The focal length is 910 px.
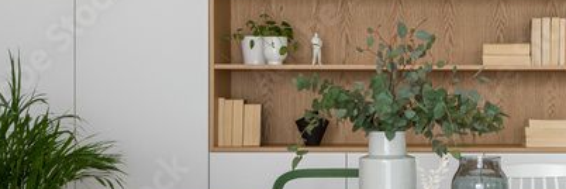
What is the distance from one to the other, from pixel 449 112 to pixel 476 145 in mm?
1691

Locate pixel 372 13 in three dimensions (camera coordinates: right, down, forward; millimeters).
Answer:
(430, -389, 4359)

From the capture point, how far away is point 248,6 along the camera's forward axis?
14.5ft

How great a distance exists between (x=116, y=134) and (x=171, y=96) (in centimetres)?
29

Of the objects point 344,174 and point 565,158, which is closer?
point 344,174

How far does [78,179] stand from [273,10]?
1190mm

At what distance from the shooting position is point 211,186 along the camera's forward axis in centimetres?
407

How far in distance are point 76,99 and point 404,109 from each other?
6.78 feet

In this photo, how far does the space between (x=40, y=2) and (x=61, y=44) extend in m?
0.20

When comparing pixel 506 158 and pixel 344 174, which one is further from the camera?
pixel 506 158

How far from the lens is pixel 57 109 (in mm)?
4150

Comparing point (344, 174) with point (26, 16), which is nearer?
point (344, 174)

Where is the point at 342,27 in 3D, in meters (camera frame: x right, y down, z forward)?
(0.29, -0.32, 4.40)

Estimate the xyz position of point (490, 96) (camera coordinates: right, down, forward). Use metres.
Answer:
(1.00, 0.01, 4.33)

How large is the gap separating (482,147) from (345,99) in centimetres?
167

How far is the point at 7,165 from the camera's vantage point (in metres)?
3.48

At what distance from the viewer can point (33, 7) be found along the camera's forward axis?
4140 mm

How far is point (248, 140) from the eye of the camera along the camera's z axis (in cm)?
417

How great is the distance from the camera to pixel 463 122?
95.5 inches

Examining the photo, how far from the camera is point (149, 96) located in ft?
13.4

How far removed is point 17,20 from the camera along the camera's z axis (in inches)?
163
